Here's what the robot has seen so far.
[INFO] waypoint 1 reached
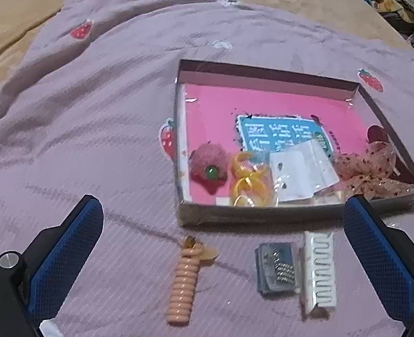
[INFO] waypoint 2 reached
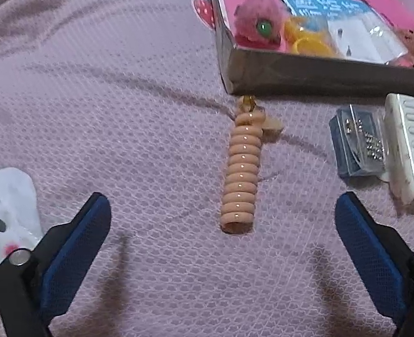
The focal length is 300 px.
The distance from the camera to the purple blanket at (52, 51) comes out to 20.0 cm.
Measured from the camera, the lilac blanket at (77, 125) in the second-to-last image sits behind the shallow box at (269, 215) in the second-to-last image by 5.0 cm.
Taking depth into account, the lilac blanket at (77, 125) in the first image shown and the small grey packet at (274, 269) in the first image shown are 25.6 cm apart.
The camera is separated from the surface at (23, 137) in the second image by 16.1 cm.
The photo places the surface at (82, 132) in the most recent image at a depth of 16.6 cm.
